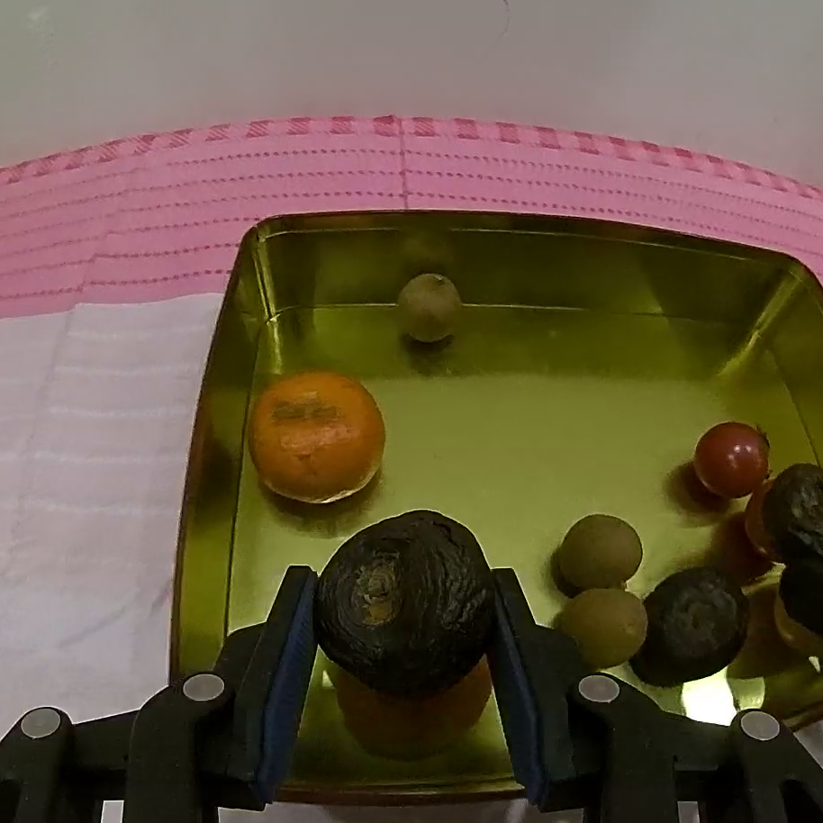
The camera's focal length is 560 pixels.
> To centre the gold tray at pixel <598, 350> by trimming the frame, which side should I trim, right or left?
left
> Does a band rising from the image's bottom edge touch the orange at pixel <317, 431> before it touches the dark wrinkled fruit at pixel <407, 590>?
no
